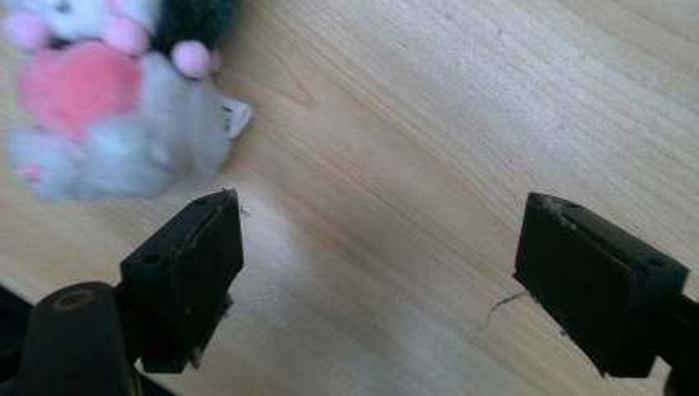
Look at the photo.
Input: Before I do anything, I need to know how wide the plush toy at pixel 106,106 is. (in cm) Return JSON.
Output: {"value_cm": 3.6}
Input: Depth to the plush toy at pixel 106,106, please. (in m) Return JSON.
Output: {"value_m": 0.088}
